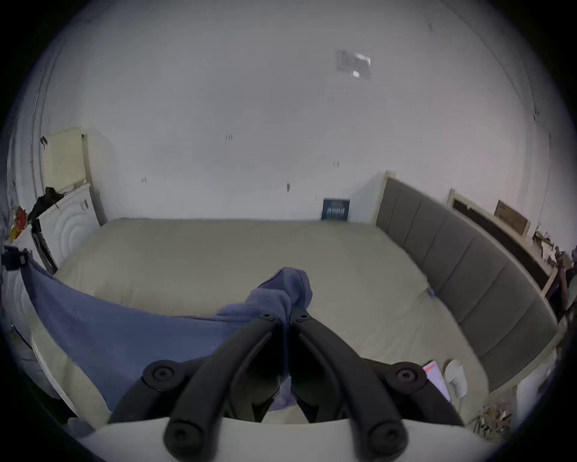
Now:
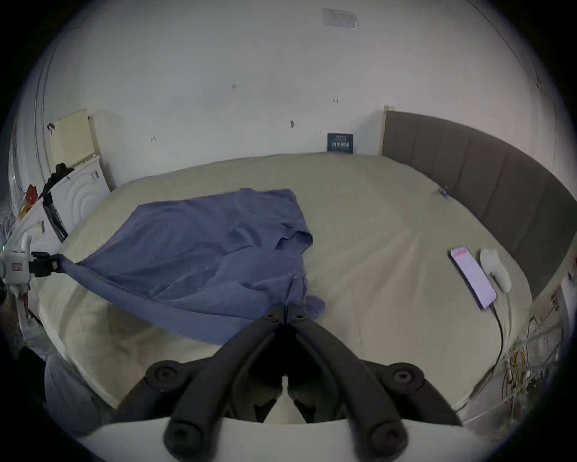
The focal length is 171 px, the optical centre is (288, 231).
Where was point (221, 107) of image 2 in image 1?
[215, 161]
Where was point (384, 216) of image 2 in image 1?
[366, 336]
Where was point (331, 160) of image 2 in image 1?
[324, 238]
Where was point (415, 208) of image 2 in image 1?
[397, 320]
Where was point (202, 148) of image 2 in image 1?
[193, 201]
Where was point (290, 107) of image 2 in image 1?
[287, 170]
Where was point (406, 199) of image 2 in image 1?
[391, 307]
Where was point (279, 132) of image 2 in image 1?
[274, 195]
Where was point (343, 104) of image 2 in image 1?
[343, 168]
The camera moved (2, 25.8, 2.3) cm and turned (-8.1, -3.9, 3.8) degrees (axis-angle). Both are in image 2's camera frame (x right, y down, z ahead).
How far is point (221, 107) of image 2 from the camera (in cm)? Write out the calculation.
In image 1: (215, 161)
Lens distortion: too large to triangulate
Depth by eye ≈ 79.8 cm
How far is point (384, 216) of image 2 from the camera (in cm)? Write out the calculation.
In image 1: (366, 336)
Lens distortion: too large to triangulate
Depth by eye ≈ 38.5 cm
